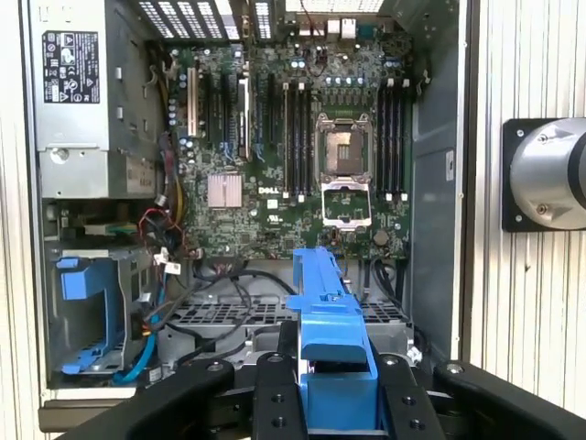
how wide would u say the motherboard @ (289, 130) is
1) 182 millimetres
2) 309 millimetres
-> 2)
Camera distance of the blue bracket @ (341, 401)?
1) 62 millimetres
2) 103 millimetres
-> 2)
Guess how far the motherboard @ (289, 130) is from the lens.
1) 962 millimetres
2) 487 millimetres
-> 2)
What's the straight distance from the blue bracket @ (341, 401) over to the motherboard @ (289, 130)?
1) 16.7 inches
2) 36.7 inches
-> 1)
